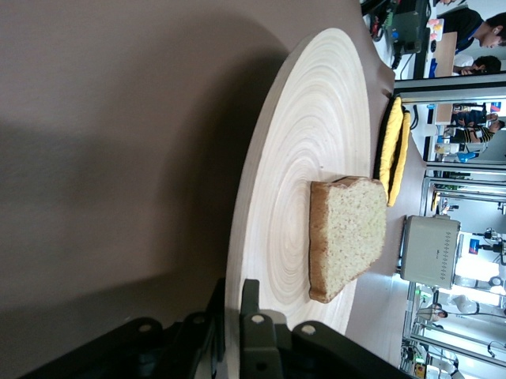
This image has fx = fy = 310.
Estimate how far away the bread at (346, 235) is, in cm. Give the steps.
Real size ~ 11.3 cm
Opposite edges: (346, 284), (348, 176)
Apparent size = sqrt((348 - 346)**2 + (284 - 176)**2) = 108 px
Depth = focal length * real size / apparent size = 310 * 11.3 / 108 = 32.4 cm
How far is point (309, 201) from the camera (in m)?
0.282
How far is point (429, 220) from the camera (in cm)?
111.0
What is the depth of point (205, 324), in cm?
11.5
